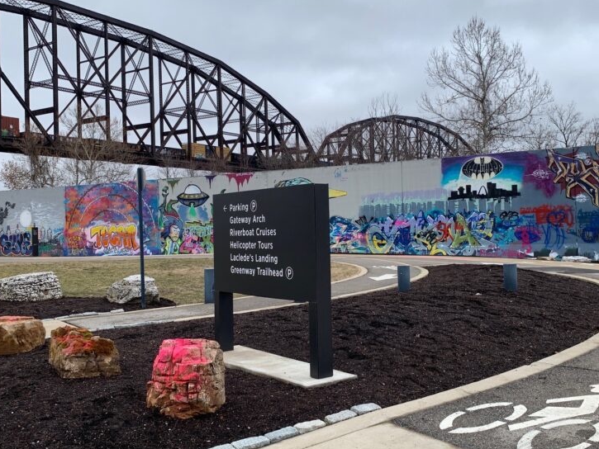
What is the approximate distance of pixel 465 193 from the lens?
2486 centimetres

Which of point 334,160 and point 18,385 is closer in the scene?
point 18,385

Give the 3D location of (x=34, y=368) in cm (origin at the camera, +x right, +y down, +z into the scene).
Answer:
(-271, 147, 628)

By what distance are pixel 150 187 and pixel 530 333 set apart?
2881 centimetres

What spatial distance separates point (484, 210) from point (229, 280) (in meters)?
19.4

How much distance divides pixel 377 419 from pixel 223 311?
292 cm

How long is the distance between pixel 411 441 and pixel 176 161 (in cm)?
7569

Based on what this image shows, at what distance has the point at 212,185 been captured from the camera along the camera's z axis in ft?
106

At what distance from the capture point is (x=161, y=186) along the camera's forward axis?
33.7 m

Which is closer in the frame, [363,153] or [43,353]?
[43,353]

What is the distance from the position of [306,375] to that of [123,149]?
4852 centimetres

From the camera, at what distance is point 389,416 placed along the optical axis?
4.77 meters

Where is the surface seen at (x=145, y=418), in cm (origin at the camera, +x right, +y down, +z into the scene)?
(-118, 149, 470)

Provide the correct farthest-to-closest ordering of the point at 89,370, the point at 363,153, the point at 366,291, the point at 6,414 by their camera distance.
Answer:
the point at 363,153 > the point at 366,291 > the point at 89,370 > the point at 6,414

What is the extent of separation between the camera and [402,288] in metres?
11.2

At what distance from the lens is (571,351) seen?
679cm

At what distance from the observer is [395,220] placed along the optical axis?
26.8m

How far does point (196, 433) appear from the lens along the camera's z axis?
446 cm

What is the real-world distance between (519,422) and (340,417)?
1.34 metres

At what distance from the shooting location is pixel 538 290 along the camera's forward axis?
10357 millimetres

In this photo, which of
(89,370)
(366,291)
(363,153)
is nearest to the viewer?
(89,370)

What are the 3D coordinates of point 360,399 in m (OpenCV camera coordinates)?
(0.52, 1.49, 5.22)

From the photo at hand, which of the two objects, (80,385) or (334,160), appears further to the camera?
(334,160)
